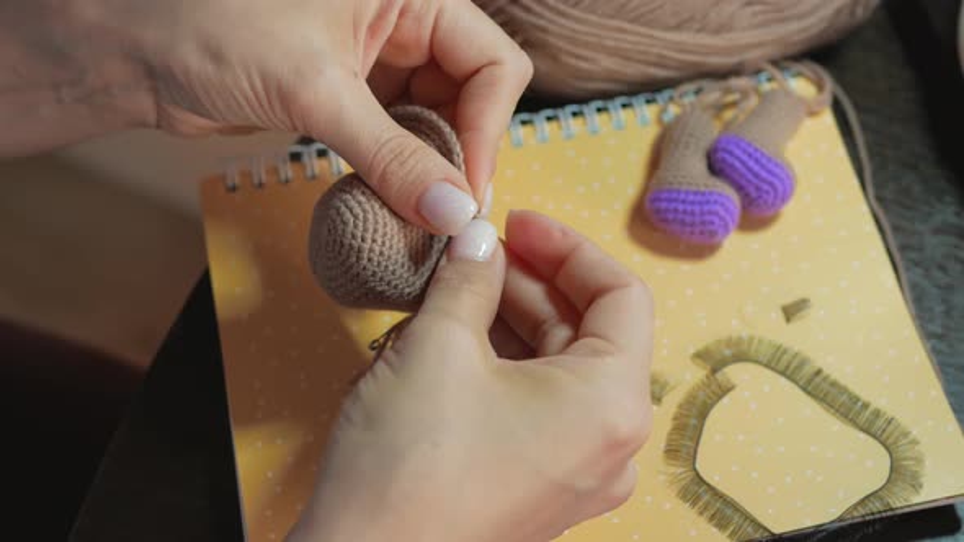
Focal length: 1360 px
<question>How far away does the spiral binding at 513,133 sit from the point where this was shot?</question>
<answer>approx. 35.1 centimeters</answer>
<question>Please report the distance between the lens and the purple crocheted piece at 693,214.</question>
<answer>approx. 32.6 centimeters</answer>
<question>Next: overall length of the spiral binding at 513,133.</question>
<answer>approx. 14.9 centimeters</answer>
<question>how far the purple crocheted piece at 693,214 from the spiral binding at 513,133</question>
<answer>approx. 5.4 centimeters</answer>
